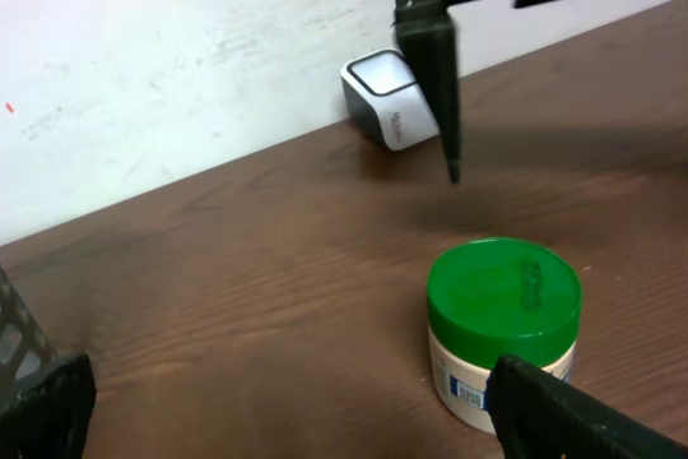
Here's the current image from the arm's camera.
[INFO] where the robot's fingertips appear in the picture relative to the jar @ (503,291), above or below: below
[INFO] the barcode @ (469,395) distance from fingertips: 15.2 centimetres
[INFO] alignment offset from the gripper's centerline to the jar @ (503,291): right: 10.0 centimetres and down: 3.6 centimetres
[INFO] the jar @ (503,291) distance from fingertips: 13.7 centimetres
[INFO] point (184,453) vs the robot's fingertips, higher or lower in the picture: lower
